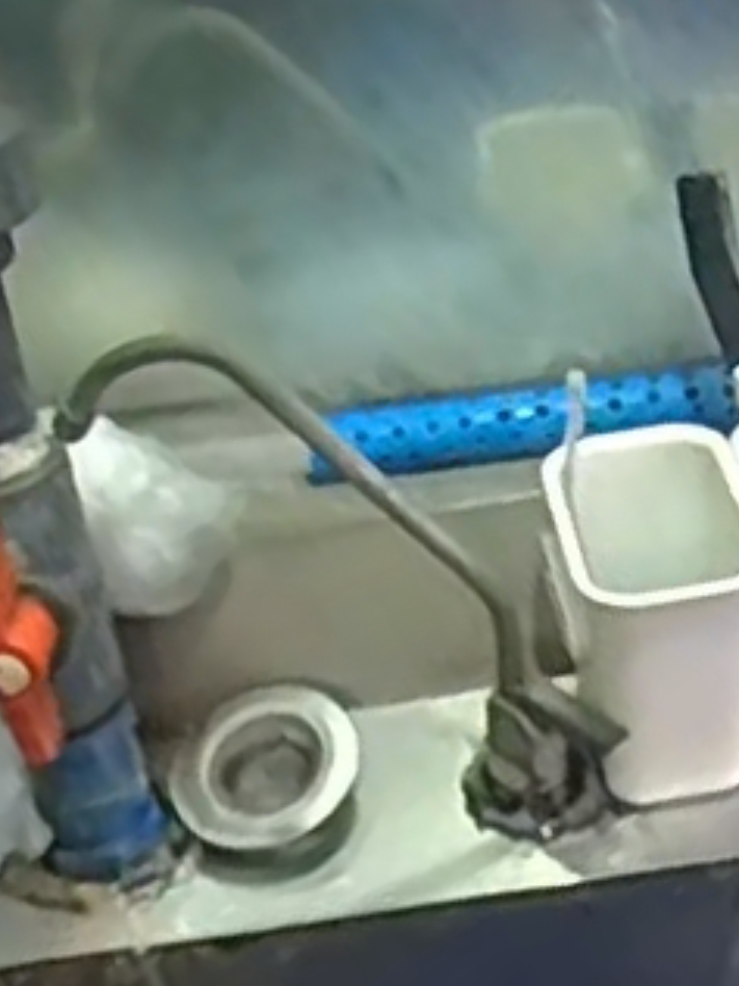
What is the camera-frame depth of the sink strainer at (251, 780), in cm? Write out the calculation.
Opposite edges: (266, 686), (266, 878)
Actual size across the line of sight ≈ 7.2 cm
Size in the image = 878 - 686 = 192 px
Focal length ≈ 1810 px
Depth = focal length · actual size / size in the image = 1810 · 7.2 / 192 = 67.9 cm
